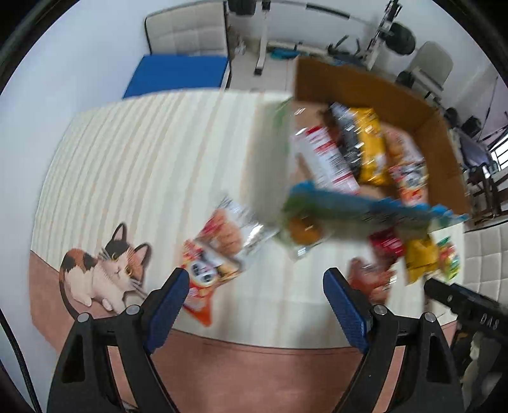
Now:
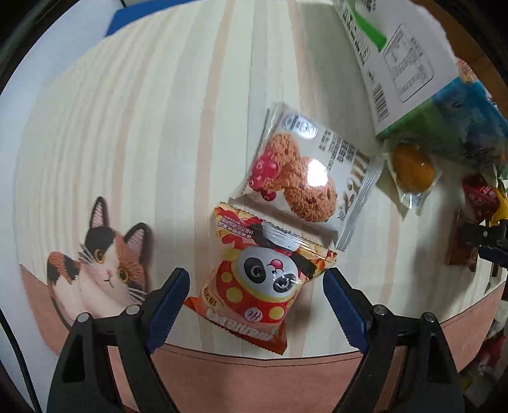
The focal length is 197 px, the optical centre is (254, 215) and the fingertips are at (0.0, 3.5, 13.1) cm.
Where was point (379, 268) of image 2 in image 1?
[275, 288]
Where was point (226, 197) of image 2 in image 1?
[191, 236]
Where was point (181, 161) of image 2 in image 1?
[173, 213]
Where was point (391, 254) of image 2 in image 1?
[285, 281]
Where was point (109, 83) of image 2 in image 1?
[135, 148]
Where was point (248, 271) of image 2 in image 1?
[192, 270]
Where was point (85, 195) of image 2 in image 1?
[111, 218]
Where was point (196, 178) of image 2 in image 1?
[178, 225]
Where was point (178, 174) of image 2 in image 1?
[170, 221]
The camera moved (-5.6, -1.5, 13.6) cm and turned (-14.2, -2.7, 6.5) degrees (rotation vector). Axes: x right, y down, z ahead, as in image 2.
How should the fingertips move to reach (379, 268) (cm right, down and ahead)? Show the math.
In image 1: (275, 288)
Lens distortion: too large to triangulate
Depth by eye ~ 13.8 cm
Right of the camera ~ 10.6 cm
Down from the camera ~ 4.5 cm
Offset = (right, down, depth) - fingertips = (10.6, 4.5, 13.8) - (0.0, 3.5, 13.1) = (10.6, 1.0, 0.7) cm
Is that point where the fingertips would close? no
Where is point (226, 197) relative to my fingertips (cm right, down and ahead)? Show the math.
In image 1: (191, 236)
Lens distortion: too large to triangulate
Depth by eye ~ 14.2 cm
Right of the camera = (x - centre x) * depth / focal length = (226 - 254) * 14.2 / 197 = -2.0 cm
Down from the camera = (y - centre y) * depth / focal length = (197 - 215) * 14.2 / 197 = -1.3 cm
Offset = (right, down, depth) - fingertips = (-2.0, -1.3, 14.2) - (0.0, 3.5, 13.1) = (-2.0, -4.8, 1.1) cm
Is that point where the fingertips would close? no
